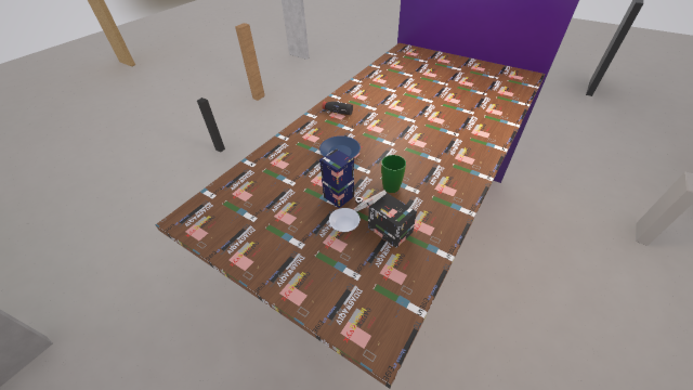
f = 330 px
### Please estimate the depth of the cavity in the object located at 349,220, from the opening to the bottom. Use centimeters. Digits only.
1.7

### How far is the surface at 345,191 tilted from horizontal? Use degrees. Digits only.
90

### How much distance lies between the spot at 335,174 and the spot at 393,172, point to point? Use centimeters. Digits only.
17.7

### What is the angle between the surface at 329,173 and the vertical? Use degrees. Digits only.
1

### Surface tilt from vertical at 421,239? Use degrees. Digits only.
90

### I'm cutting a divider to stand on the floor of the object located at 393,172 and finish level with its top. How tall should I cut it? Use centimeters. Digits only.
9.9

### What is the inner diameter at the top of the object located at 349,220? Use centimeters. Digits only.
8.3

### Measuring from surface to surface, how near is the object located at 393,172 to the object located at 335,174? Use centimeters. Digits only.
8.9

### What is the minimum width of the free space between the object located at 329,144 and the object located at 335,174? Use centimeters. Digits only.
10.0

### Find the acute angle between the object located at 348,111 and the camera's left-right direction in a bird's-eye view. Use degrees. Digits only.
20

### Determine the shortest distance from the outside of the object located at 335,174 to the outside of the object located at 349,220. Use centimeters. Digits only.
2.0

